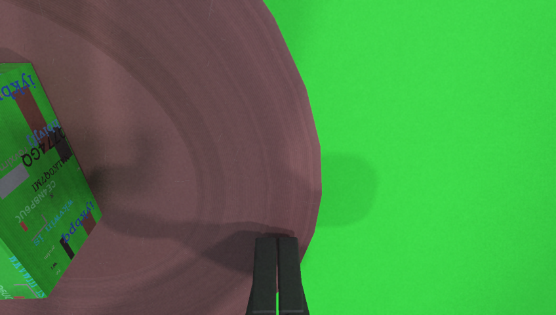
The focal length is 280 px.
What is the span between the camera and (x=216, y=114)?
103mm

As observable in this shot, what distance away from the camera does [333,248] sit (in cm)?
16.3

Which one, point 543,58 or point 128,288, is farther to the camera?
point 128,288

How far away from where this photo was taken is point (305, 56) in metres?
0.10

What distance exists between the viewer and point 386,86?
0.363 feet

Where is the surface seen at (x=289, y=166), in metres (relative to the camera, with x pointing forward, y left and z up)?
(0.107, -0.004, -0.003)

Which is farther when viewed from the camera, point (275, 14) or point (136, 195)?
point (136, 195)

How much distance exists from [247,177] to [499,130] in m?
0.11

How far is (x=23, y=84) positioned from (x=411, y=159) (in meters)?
0.15

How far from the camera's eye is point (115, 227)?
14.2cm

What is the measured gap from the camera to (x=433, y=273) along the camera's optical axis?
0.18 meters

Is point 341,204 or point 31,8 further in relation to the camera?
point 341,204

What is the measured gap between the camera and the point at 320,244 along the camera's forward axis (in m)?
0.16

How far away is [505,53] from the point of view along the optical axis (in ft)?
0.34

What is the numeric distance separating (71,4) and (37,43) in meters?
0.02

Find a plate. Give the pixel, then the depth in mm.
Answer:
(171,147), 117 mm

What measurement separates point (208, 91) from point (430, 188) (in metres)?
0.12

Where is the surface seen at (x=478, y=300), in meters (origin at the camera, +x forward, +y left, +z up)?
(0.200, -0.142, -0.101)
